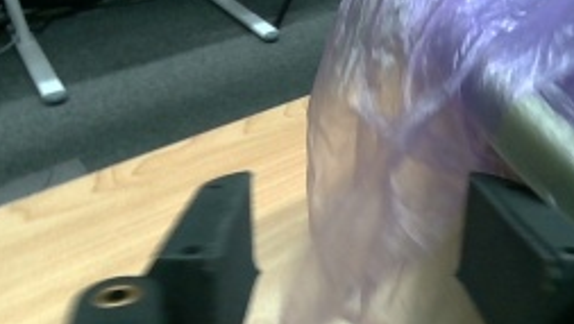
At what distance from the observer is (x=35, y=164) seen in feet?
4.386

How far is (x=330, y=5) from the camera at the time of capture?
7.132ft

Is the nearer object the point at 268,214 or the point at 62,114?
the point at 268,214

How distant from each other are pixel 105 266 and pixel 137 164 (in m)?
0.093

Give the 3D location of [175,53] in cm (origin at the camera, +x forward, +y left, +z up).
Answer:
(180.7, 38.8, 38.0)

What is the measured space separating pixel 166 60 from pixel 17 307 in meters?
1.577

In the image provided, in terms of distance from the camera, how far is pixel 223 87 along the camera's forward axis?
5.434 feet

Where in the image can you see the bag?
(386,216)

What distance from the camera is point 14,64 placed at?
169.3cm

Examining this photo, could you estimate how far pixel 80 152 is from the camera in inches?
54.35

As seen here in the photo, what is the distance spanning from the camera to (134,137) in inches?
56.72

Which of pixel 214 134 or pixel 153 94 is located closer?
pixel 214 134

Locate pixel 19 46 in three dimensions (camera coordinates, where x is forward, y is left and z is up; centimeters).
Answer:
(171.8, 88.1, 37.7)

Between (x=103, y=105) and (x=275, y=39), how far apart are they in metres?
0.694

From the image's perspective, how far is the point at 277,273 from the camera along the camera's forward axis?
0.970 feet

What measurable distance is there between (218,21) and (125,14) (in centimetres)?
35.8

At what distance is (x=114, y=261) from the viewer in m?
0.300

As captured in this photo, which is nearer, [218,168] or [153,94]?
[218,168]
